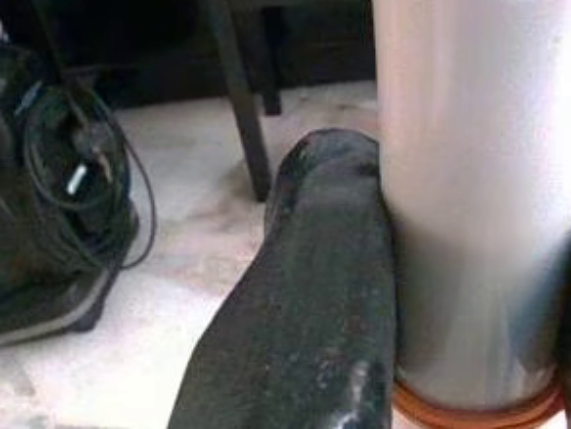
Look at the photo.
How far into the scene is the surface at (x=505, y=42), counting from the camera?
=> 0.061 m
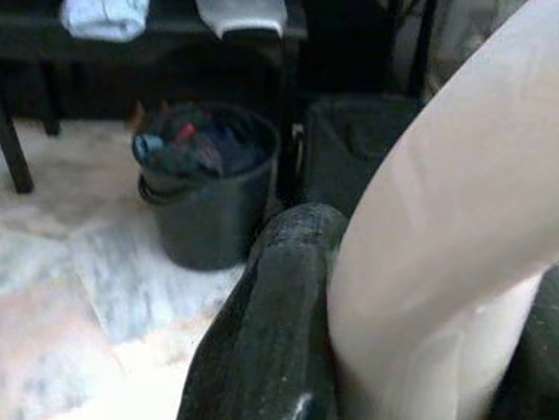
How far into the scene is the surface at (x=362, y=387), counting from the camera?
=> 0.062 m
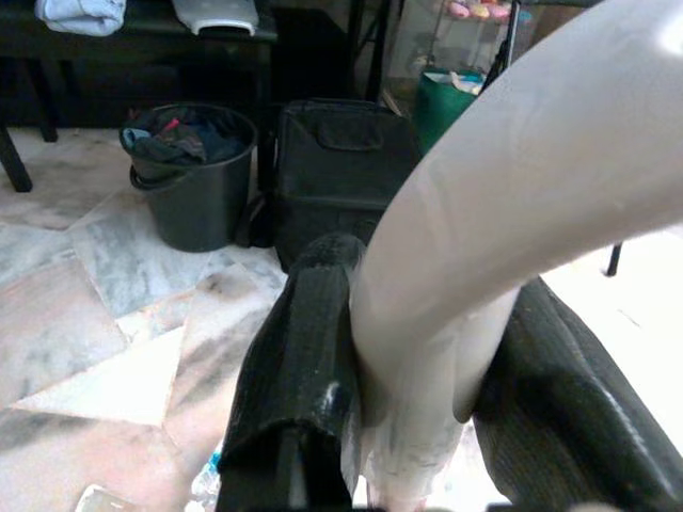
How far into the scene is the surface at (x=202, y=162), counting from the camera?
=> 0.852 m
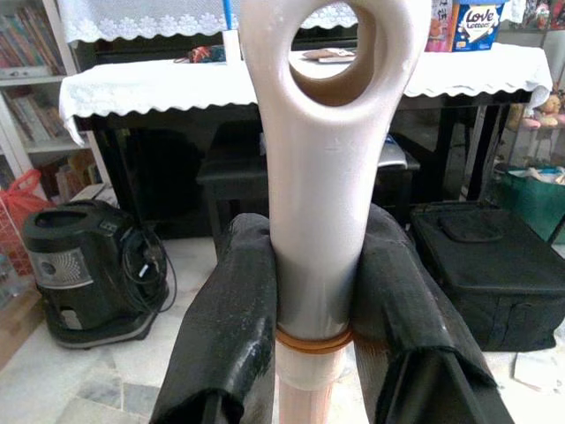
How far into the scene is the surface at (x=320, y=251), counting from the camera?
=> 0.073 m
